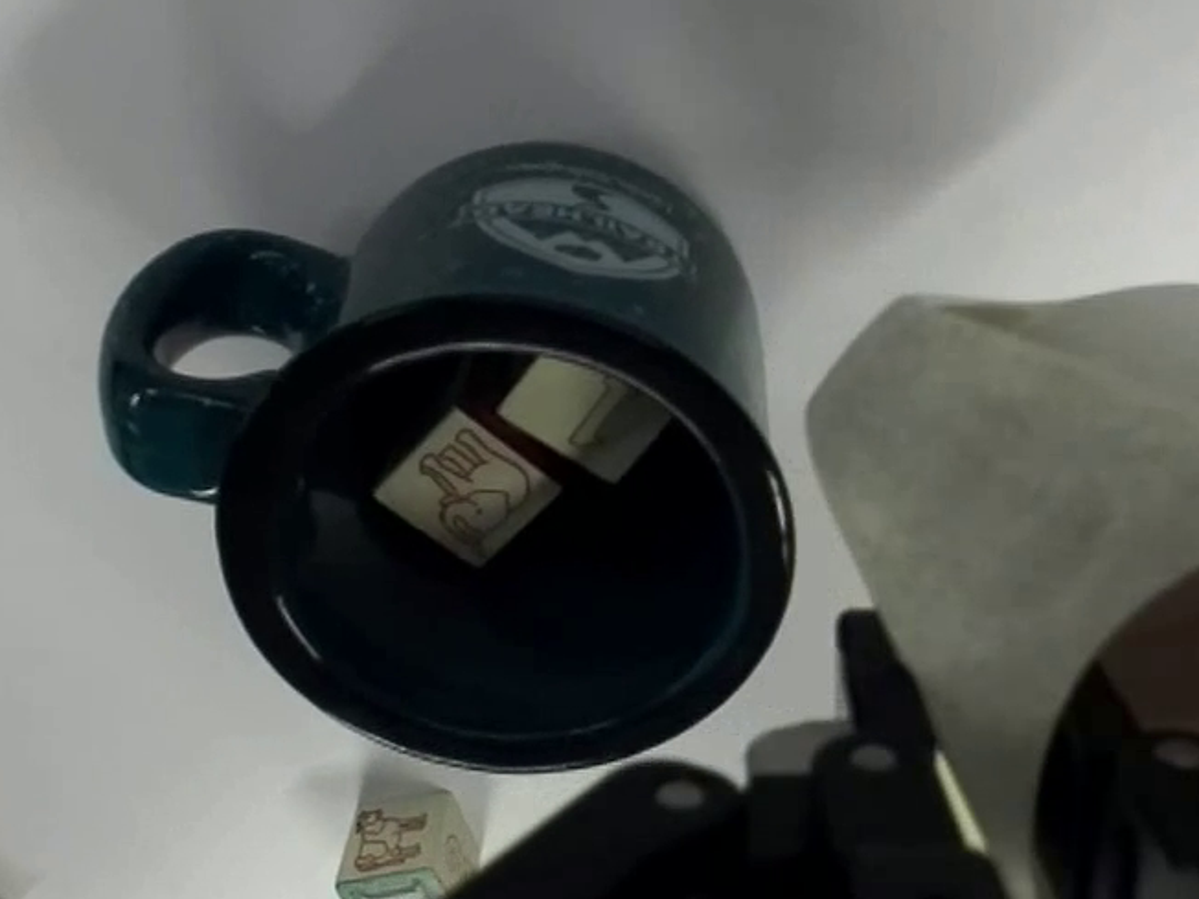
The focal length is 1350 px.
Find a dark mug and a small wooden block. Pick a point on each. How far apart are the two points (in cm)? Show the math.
Dark mug: pixel (517, 631), depth: about 28.7 cm
Small wooden block: pixel (411, 852), depth: about 38.3 cm
Gap across the image: about 8.3 cm
Depth gap = 38.3 - 28.7 = 9.6 cm
Distance = sqrt(gap across the image^2 + depth gap^2) = sqrt(8.3^2 + 9.6^2) = 12.7 cm
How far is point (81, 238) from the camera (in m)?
0.304
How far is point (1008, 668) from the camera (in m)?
0.144
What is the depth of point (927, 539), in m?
0.166
